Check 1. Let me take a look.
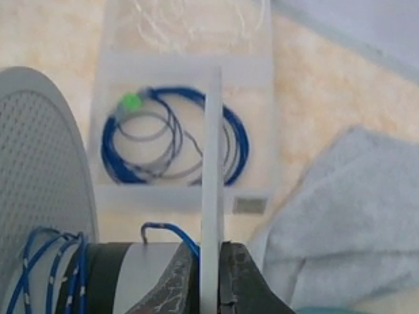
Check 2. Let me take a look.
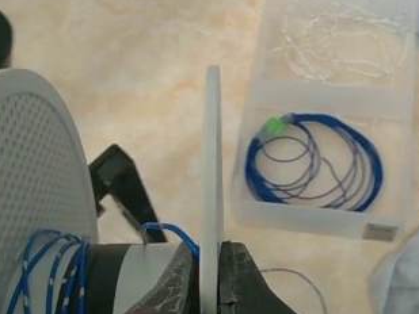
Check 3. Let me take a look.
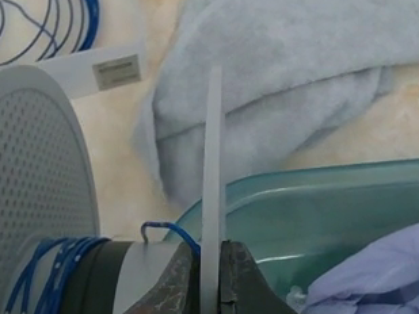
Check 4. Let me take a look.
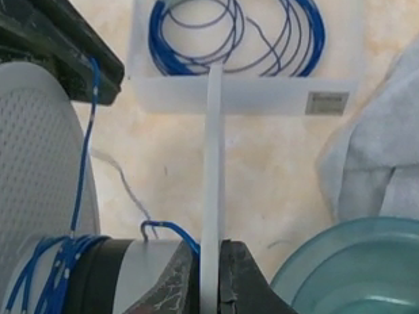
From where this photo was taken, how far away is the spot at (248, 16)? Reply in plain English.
Looking through the camera, the spot at (248, 16) is about 20 in away.

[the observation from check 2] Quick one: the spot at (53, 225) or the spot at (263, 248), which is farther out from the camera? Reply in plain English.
Checking the spot at (263, 248) against the spot at (53, 225), the farther from the camera turns out to be the spot at (263, 248).

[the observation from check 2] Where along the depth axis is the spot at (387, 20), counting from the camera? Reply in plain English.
The scene depth at the spot at (387, 20) is 27 in.

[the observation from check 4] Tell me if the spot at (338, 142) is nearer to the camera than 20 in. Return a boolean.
true

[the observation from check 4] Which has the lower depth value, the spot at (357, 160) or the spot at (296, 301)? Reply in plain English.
Between the spot at (296, 301) and the spot at (357, 160), the nearer to the camera turns out to be the spot at (296, 301).

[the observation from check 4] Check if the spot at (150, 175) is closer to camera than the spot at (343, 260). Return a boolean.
false

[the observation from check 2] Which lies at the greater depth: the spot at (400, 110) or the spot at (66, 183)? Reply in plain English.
Ranking the spot at (400, 110) and the spot at (66, 183) by depth, the farther comes out as the spot at (400, 110).

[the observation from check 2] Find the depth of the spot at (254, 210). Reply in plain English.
The range from the camera to the spot at (254, 210) is 23 in.

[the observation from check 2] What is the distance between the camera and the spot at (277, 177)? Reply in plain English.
The image puts the spot at (277, 177) at a depth of 24 in.

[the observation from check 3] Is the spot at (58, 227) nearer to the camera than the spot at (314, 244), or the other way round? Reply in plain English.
Comparing the spot at (314, 244) and the spot at (58, 227), the smaller distance from the camera belongs to the spot at (58, 227).

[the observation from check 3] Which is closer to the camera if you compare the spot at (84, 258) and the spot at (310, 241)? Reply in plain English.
Between the spot at (84, 258) and the spot at (310, 241), the lens is nearest to the spot at (84, 258).

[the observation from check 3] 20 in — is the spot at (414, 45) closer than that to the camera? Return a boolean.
true

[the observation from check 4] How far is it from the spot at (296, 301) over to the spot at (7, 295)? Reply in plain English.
A string stretched from the spot at (296, 301) to the spot at (7, 295) would measure 8 in.

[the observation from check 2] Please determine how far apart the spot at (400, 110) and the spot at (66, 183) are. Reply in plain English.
The spot at (400, 110) and the spot at (66, 183) sit about 20 in from each other.

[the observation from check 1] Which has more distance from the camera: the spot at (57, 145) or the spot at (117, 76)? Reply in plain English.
Given the spot at (117, 76) and the spot at (57, 145), the farther one from the lens is the spot at (117, 76).

